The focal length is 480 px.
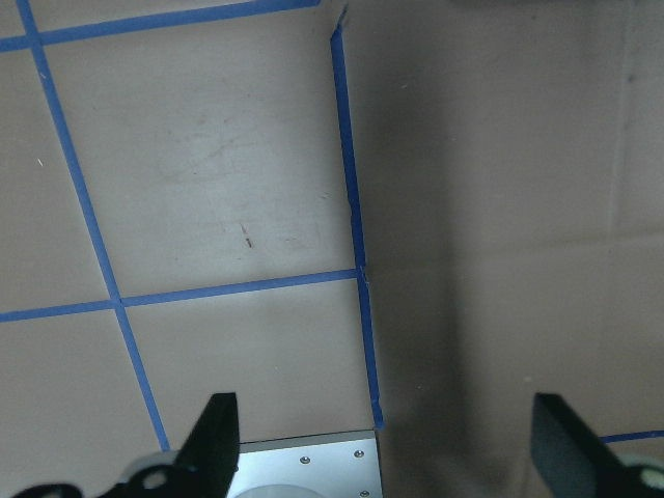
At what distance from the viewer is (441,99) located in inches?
16.06

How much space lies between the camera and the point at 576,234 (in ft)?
1.491

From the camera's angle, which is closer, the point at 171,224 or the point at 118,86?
the point at 118,86

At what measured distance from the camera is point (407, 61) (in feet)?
1.301

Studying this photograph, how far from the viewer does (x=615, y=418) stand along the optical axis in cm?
53.3

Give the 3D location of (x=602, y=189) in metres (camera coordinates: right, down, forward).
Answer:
(0.244, -0.056, 0.439)

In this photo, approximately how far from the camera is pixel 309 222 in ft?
1.455

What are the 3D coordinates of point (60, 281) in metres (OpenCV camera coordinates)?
(-0.261, 0.029, 0.458)

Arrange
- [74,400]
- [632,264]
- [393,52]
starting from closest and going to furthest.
1. [393,52]
2. [632,264]
3. [74,400]

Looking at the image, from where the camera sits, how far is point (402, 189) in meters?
0.435

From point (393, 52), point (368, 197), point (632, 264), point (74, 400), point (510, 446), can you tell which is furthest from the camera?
point (510, 446)

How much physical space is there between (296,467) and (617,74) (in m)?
0.499

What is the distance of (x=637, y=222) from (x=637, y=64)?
5.60 inches

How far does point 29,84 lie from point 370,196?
30.0 cm

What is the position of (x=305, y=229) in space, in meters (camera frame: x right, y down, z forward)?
(-0.027, -0.020, 0.446)

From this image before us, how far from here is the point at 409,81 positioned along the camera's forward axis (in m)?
0.402

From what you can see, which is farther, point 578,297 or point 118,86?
point 578,297

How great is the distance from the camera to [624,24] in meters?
0.390

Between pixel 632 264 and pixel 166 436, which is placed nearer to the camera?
pixel 632 264

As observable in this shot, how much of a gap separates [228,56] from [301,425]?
0.378 metres

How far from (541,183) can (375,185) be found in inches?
5.93

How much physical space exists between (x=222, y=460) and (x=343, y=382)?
38.8 centimetres

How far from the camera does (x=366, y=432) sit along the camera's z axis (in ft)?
1.736
